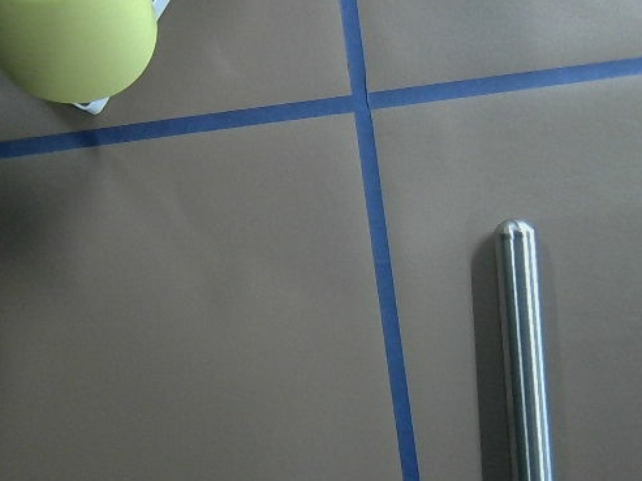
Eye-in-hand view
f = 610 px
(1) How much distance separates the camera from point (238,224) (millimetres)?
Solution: 355 mm
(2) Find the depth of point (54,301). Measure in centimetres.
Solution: 35.5 cm
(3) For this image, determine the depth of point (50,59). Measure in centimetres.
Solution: 23.8 cm
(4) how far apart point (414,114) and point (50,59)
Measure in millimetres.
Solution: 196 mm
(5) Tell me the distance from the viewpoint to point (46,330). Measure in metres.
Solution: 0.355 m
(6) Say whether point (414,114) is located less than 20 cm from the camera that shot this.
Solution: no
